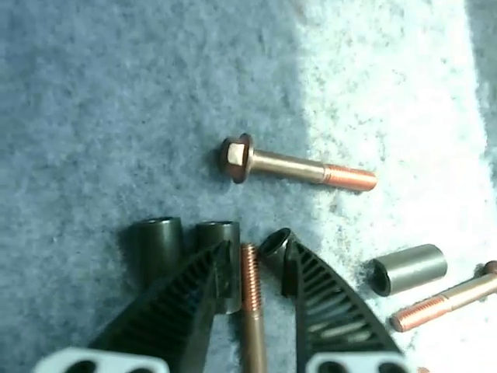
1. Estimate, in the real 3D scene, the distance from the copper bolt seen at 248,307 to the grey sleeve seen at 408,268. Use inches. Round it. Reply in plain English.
The distance of the copper bolt seen at 248,307 from the grey sleeve seen at 408,268 is about 3 inches.
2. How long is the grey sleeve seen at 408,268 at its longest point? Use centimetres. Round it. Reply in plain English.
The span of the grey sleeve seen at 408,268 along its longest direction is 4 centimetres.
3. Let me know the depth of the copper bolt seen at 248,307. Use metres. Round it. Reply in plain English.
From the viewpoint of this photo, the copper bolt seen at 248,307 is 0.14 metres away.
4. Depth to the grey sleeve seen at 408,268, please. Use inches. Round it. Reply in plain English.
Relative to the camera, the grey sleeve seen at 408,268 sits at a depth of 6 inches.
